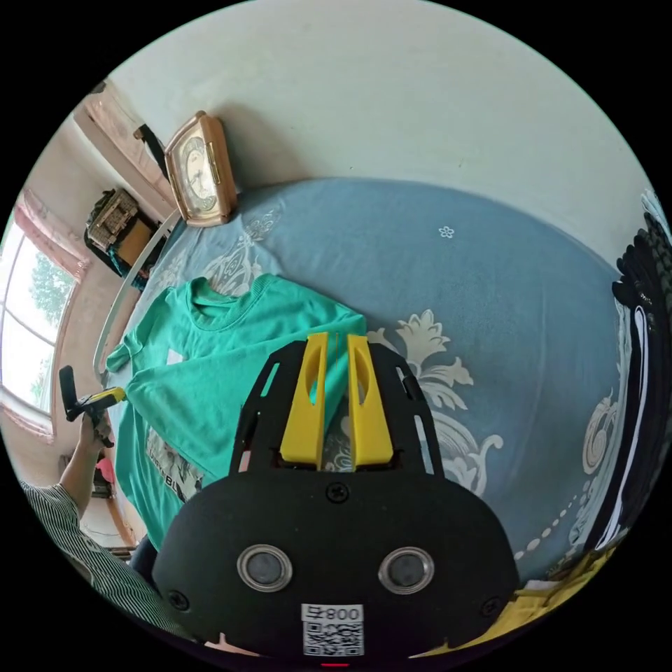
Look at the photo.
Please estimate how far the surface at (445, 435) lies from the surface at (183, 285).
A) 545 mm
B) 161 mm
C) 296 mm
A
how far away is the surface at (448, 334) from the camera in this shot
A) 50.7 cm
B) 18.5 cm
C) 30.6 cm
B
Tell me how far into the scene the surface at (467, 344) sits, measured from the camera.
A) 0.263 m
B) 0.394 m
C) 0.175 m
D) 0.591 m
C
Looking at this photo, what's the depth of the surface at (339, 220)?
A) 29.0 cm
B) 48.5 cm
A
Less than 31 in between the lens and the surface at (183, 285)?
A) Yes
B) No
A
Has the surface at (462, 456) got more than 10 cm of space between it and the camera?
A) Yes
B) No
A
